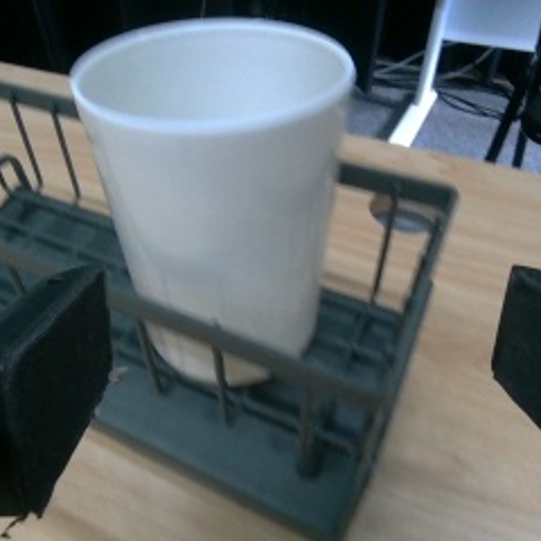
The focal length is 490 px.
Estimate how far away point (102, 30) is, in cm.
142.8
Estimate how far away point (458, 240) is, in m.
0.30
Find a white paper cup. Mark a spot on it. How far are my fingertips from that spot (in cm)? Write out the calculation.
Where the fingertips would meet: pixel (292, 298), depth ~ 11.2 cm
White paper cup: pixel (222, 179), depth ~ 11.2 cm
Forward = object depth - fingertip depth = 11.2 - 11.2 = 0.0 cm
Right of the fingertips ~ -1.6 cm
Down from the fingertips ~ -2.7 cm
Distance = sqrt(forward**2 + right**2 + down**2) = sqrt(0.0**2 + (-1.6)**2 + (-2.7)**2) = 3.1 cm
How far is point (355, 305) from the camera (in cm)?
20.5
